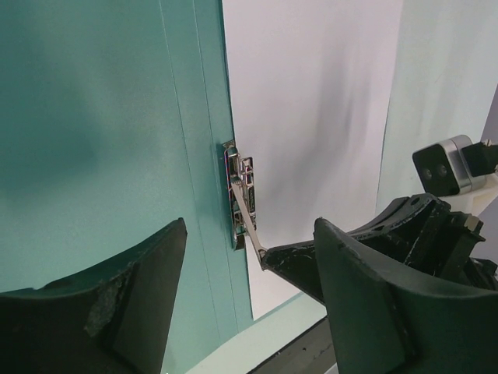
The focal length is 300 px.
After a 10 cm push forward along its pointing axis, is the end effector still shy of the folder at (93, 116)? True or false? false
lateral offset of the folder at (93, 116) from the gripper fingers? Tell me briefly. 8.2 cm left, approximately.
